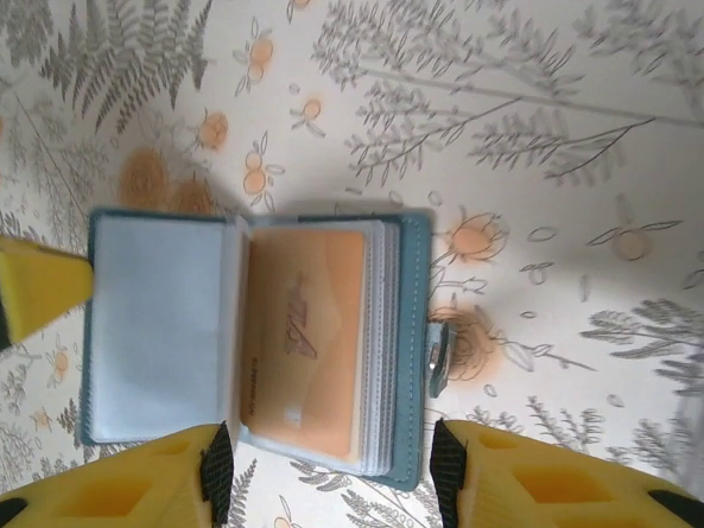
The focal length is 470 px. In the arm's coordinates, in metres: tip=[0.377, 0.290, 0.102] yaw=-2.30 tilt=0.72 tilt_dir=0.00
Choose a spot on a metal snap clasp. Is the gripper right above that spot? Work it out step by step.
Metal snap clasp: at (439, 360)
Spot straight below the gripper: (452, 377)
Gap right in the picture ≈ -0.004 m
Gap up in the picture ≈ 0.006 m
Picture right, in the arm's axes = (cos(yaw), sin(yaw)) = (cos(-2.30), sin(-2.30)) = (-0.666, -0.746)
Picture up, in the arm's axes = (-sin(yaw), cos(yaw)) = (0.746, -0.666)
Move = gap right × picture right + gap up × picture up = -0.004 × (-0.666, -0.746) + 0.006 × (0.746, -0.666) = (0.007, -0.001) m
Goal = tip + move = (0.377, 0.290) + (0.007, -0.001) = (0.384, 0.289) m
Distance to move = √(0.007² + (-0.001)²) = 0.007 m
Lined up (within 0.02 m)? 0.007 < 0.02, so yes
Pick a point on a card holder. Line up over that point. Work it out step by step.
Card holder: at (410, 338)
Spot straight below the gripper: (452, 377)
Gap right in the picture ≈ -0.013 m
Gap up in the picture ≈ 0.015 m
Picture right, in the arm's axes = (cos(yaw), sin(yaw)) = (cos(-2.30), sin(-2.30)) = (-0.666, -0.746)
Picture up, in the arm's axes = (-sin(yaw), cos(yaw)) = (0.746, -0.666)
Move = gap right × picture right + gap up × picture up = -0.013 × (-0.666, -0.746) + 0.015 × (0.746, -0.666) = (0.020, 0.000) m
Goal = tip + move = (0.377, 0.290) + (0.020, 0.000) = (0.397, 0.290) m
Distance to move = √(0.020² + 0.000²) = 0.02000 m
Lined up to begin with (within 0.02 m)? 0.02000 ≥ 0.02, so no
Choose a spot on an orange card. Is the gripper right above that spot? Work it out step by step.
Orange card: at (300, 338)
Spot straight below the gripper: (452, 377)
Gap right in the picture ≈ -0.056 m
Gap up in the picture ≈ 0.014 m
Picture right, in the arm's axes = (cos(yaw), sin(yaw)) = (cos(-2.30), sin(-2.30)) = (-0.666, -0.746)
Picture up, in the arm's axes = (-sin(yaw), cos(yaw)) = (0.746, -0.666)
Move = gap right × picture right + gap up × picture up = -0.056 × (-0.666, -0.746) + 0.014 × (0.746, -0.666) = (0.048, 0.032) m
Goal = tip + move = (0.377, 0.290) + (0.048, 0.032) = (0.425, 0.322) m
Distance to move = √(0.048² + 0.032²) = 0.058 m
Lined up (within 0.02 m)? 0.058 ≥ 0.02, so no
